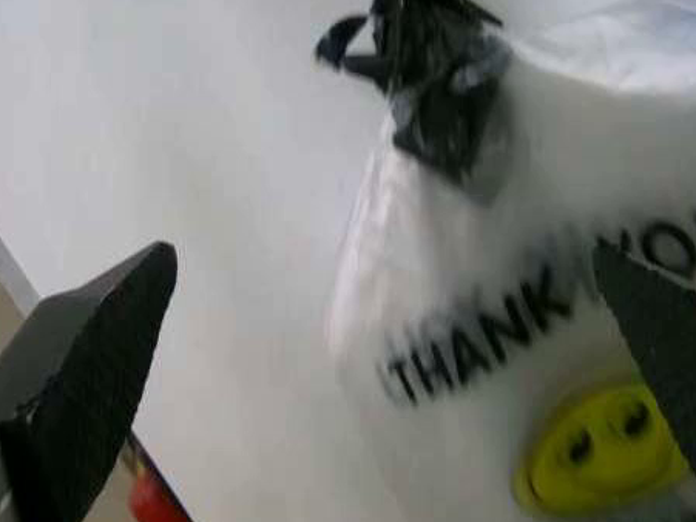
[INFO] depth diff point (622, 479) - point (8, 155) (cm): -36.9
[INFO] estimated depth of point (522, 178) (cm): 29.6
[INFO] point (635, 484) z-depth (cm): 31.5
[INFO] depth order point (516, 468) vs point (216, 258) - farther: point (216, 258)
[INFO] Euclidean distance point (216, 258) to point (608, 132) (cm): 39.3
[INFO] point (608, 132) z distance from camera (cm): 26.0
